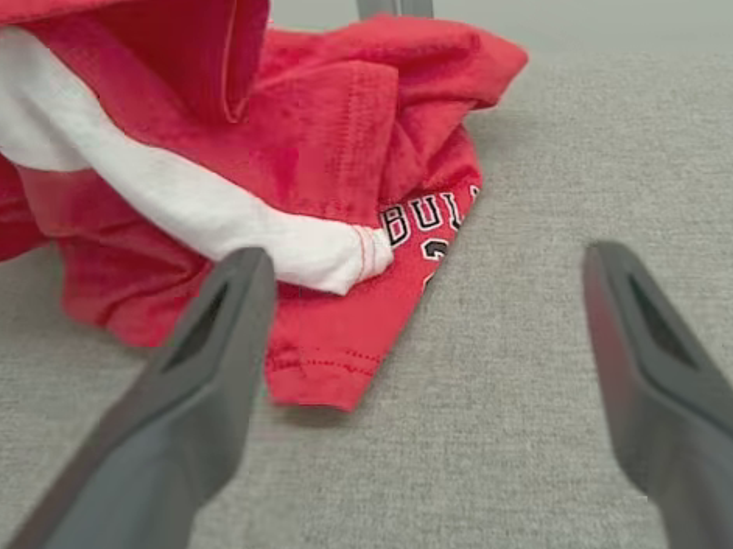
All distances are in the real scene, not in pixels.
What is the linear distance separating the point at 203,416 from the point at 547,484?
15.3cm

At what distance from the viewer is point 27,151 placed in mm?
228

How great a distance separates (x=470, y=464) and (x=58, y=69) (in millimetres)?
165

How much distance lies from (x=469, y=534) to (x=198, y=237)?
0.115m

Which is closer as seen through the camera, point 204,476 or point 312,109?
point 204,476

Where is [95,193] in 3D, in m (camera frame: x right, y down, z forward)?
(-0.085, -0.026, 0.246)

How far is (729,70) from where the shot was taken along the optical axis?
39.5cm

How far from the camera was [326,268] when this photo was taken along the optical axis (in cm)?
25.3

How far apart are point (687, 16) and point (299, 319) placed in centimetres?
60.5

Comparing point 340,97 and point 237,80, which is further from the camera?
point 340,97

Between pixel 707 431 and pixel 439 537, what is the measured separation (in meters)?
0.145

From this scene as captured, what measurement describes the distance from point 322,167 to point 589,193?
0.378 feet

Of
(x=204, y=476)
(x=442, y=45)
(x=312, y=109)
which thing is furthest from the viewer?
(x=442, y=45)

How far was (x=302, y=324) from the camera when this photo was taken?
24.5cm

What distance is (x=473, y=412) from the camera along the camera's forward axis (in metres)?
0.236

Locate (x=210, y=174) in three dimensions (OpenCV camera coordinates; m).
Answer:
(-0.049, -0.032, 0.244)

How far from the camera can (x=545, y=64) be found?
424 mm

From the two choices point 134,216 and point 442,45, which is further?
point 442,45

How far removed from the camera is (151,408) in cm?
8.4

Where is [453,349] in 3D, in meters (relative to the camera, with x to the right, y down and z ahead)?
(0.029, 0.024, 0.255)

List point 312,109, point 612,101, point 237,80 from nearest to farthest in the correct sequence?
point 237,80
point 312,109
point 612,101

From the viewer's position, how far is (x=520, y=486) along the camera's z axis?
21.7 cm

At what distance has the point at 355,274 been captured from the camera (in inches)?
10.17
